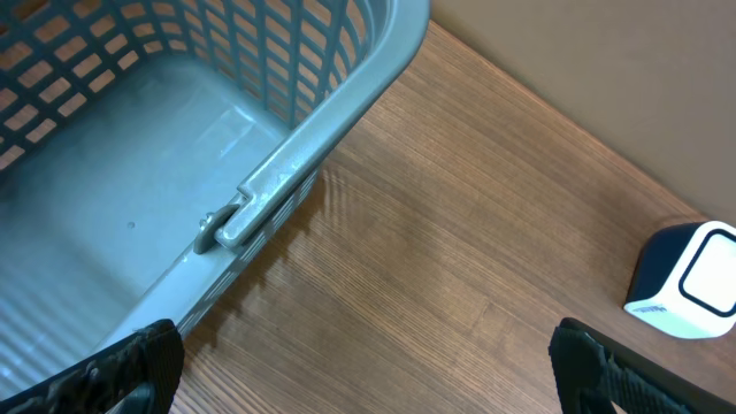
Is the basket located at (182, 102) located on the left relative to the gripper in this image? Answer in JSON.
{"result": true}
What's the forward offset of the basket located at (182, 102) from the fingertips along the tool axis? Report lengths in centimetres. Answer in JSON.
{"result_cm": 34.2}
